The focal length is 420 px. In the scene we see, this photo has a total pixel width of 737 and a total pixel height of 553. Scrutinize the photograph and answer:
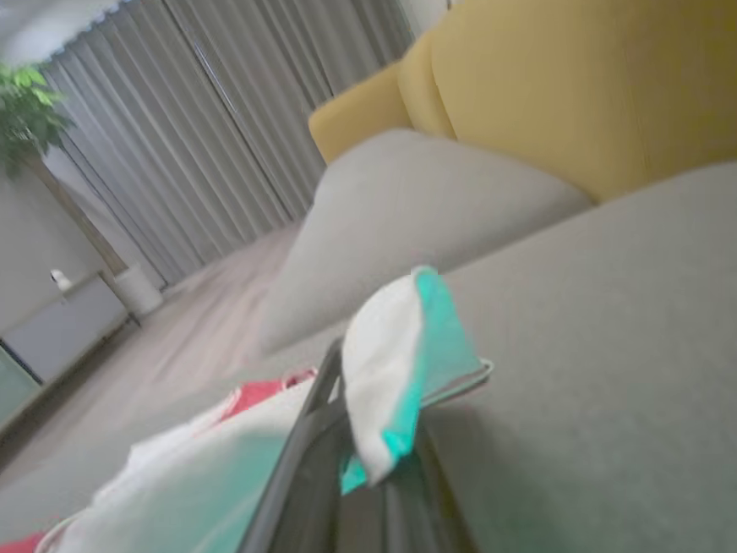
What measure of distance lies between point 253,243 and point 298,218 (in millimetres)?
473

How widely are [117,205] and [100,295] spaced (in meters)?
1.320

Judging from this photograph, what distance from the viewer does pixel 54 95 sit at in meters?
2.962

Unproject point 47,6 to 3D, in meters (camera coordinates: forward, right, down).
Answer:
(3.159, -2.422, -2.046)

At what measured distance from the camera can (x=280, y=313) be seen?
682 mm

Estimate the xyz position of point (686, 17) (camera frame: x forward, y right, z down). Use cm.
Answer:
(44.4, 32.5, -26.5)

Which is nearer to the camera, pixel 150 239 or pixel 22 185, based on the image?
pixel 22 185

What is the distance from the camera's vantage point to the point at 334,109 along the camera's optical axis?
2.711 m

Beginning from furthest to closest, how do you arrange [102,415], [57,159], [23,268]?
[57,159], [23,268], [102,415]

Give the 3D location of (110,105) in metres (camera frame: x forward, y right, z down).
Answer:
(3.447, -2.112, -1.399)

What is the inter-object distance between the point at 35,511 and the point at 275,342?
34.8 cm

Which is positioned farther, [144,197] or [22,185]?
[144,197]

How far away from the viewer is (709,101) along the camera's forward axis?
47.0 centimetres

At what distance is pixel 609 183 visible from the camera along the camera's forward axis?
1.898ft

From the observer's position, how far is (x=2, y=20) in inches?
119.15

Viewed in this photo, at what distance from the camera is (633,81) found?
1.595 ft

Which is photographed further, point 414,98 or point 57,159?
point 57,159

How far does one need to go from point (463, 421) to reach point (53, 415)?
104.21 inches

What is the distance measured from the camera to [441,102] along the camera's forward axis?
1587mm

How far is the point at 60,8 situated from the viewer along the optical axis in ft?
10.397

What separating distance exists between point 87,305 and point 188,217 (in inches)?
55.59

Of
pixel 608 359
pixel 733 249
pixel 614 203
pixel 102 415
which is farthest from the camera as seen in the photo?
pixel 102 415

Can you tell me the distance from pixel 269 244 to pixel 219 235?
76.3cm
